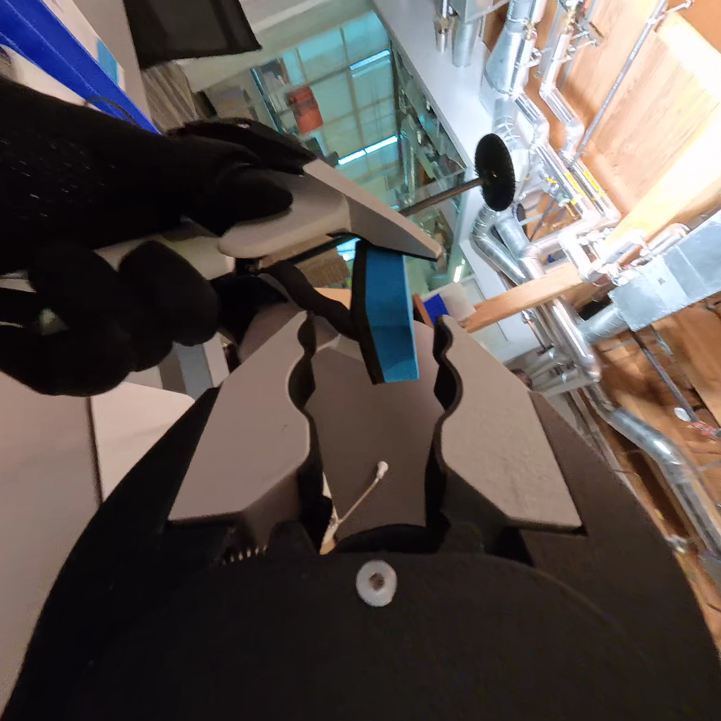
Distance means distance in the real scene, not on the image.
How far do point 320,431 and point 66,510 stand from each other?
0.206 metres

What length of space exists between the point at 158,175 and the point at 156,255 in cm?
2.8

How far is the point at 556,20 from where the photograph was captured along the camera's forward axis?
236.2 centimetres

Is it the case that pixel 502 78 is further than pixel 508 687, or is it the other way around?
pixel 502 78

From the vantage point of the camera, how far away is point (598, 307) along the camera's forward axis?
3.285m

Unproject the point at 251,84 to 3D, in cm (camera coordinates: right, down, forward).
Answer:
(-138.2, -355.7, 430.8)

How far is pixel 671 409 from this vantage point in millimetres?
3369

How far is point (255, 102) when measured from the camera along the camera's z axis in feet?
14.507

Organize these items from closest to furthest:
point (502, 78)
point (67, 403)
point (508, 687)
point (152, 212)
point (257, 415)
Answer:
point (508, 687) → point (257, 415) → point (152, 212) → point (67, 403) → point (502, 78)

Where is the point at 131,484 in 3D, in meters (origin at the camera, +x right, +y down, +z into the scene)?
(-0.045, 0.024, 0.070)

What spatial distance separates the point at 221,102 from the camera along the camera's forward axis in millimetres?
4322

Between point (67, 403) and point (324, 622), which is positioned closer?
point (324, 622)

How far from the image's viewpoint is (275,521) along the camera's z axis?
0.069 m

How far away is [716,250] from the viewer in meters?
1.511

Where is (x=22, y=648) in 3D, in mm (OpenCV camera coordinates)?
(-207, 176, 225)

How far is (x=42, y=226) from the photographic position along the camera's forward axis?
0.113 m

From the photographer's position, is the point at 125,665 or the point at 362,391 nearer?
the point at 125,665

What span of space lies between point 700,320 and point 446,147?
3.332m

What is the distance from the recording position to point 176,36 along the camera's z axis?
1.147 m

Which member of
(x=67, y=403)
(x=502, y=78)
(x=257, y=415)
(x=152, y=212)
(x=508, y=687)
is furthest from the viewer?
(x=502, y=78)

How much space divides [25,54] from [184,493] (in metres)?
0.550

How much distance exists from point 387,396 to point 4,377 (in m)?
0.343
